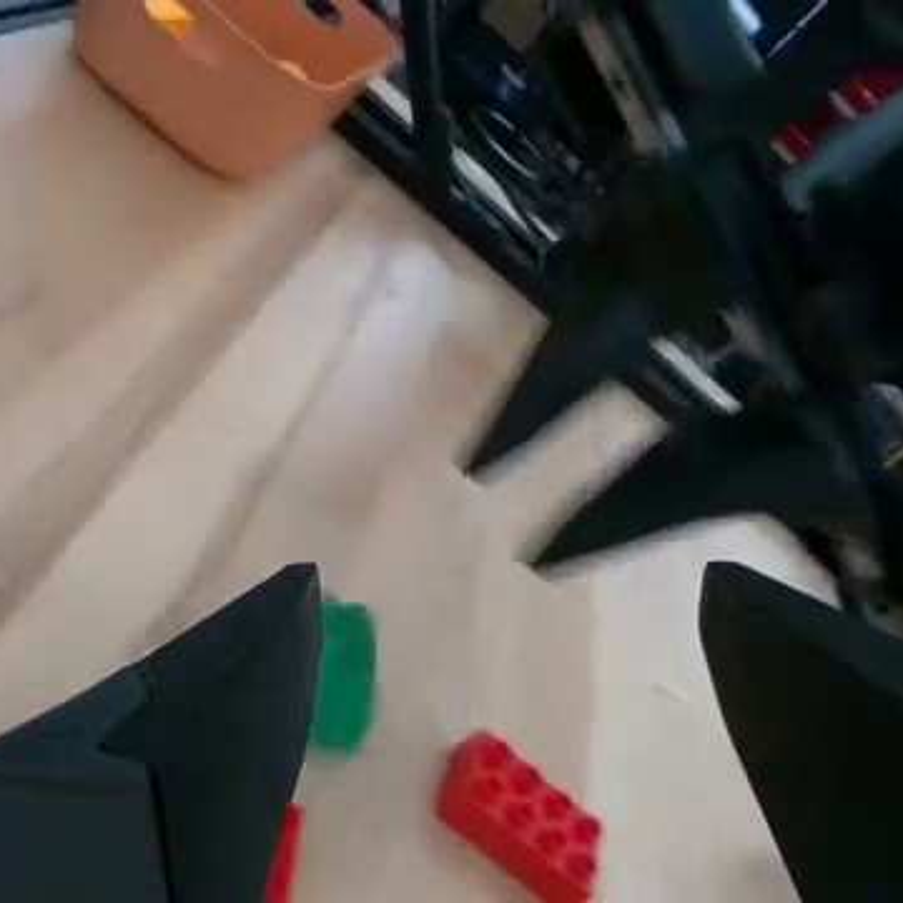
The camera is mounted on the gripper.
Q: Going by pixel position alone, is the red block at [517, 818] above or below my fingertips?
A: Below.
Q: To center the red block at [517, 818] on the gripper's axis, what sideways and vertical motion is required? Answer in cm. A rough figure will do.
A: Right by 2 centimeters, down by 17 centimeters.
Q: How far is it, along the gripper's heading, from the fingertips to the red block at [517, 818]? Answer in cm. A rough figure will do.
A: About 13 centimeters.
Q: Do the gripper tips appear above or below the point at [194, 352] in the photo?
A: Below.
